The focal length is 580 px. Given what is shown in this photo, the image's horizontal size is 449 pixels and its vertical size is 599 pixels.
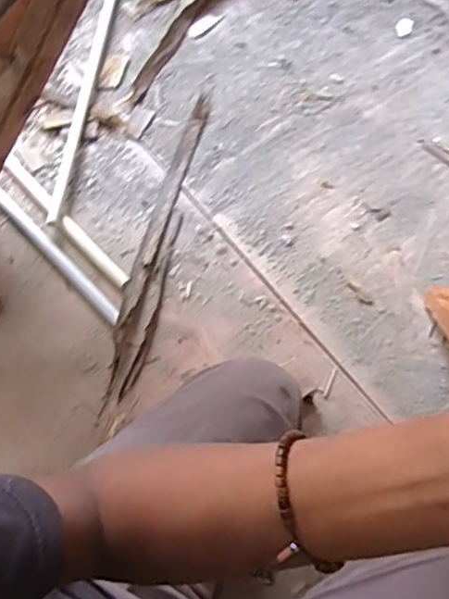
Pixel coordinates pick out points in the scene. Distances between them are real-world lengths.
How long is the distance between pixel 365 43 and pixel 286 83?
0.207 meters

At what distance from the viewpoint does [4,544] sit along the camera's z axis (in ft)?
0.896

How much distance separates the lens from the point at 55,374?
34.60 inches

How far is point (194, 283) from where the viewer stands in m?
0.974

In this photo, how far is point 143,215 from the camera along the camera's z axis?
101.4cm

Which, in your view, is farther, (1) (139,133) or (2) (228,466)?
(1) (139,133)

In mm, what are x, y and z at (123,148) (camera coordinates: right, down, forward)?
(-192, -287, 1066)

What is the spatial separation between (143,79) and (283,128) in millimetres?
296

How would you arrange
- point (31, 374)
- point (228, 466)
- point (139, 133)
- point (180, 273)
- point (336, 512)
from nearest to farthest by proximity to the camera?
1. point (336, 512)
2. point (228, 466)
3. point (31, 374)
4. point (180, 273)
5. point (139, 133)

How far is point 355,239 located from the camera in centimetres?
104.3

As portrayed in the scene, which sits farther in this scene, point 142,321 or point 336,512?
point 142,321

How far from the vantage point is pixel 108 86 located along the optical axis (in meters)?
1.113

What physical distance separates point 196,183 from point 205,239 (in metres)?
0.116

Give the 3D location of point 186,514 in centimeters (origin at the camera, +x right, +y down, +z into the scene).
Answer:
(-2.2, 11.4, 31.8)

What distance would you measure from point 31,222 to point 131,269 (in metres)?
0.204

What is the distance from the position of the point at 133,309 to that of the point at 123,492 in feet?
1.974

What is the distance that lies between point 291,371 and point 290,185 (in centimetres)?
36.5

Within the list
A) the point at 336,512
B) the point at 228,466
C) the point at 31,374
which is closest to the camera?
the point at 336,512

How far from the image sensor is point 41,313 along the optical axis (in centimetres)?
92.0

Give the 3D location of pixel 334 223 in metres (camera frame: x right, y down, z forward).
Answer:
(0.191, -0.138, 1.050)

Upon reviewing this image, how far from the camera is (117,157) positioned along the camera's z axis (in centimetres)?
105.8

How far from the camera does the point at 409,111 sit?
118.2cm

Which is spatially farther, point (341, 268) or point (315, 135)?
point (315, 135)
